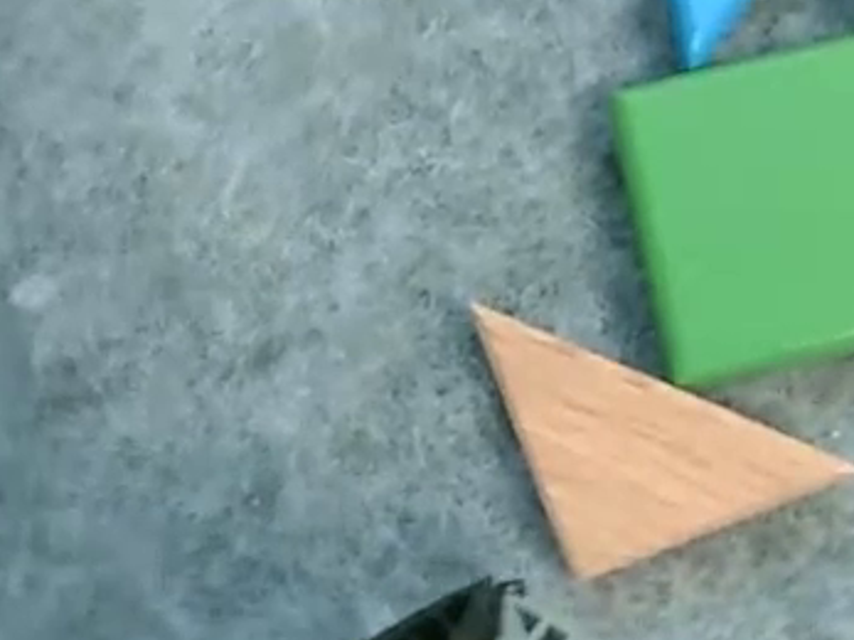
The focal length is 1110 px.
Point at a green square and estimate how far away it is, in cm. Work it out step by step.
Pixel: (798, 212)
Endpoints: (762, 58), (831, 355)
Span in the image = √((831 - 762)² + (355 - 58)²) = 305 px
True span ≈ 3.5 cm
Depth = focal length × true span / span in the image = 1110 × 3.5 / 305 = 12.7 cm
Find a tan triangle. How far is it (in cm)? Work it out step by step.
Pixel: (646, 466)
Endpoints: (587, 576), (668, 384)
Span in the image = √((668 - 587)² + (576 - 384)²) = 208 px
True span ≈ 2.4 cm
Depth = focal length × true span / span in the image = 1110 × 2.4 / 208 = 12.8 cm
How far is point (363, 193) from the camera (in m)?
0.14
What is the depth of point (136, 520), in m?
0.14
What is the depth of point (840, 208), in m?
0.13
